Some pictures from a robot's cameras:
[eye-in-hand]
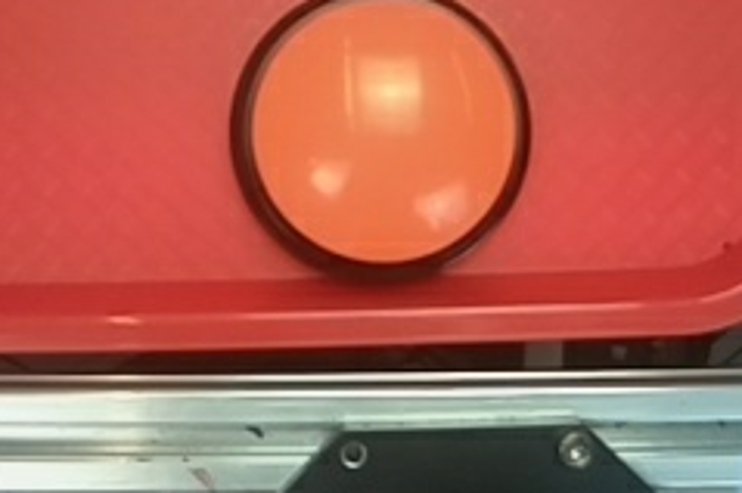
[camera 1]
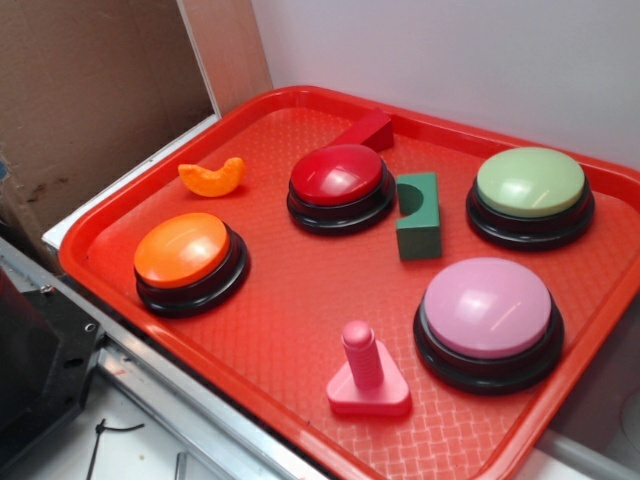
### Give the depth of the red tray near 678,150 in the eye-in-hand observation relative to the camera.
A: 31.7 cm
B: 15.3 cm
A

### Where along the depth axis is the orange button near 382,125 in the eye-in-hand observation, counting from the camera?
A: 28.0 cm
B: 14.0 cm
A

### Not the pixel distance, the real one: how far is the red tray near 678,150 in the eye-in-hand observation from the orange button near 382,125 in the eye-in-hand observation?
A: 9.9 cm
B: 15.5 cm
A

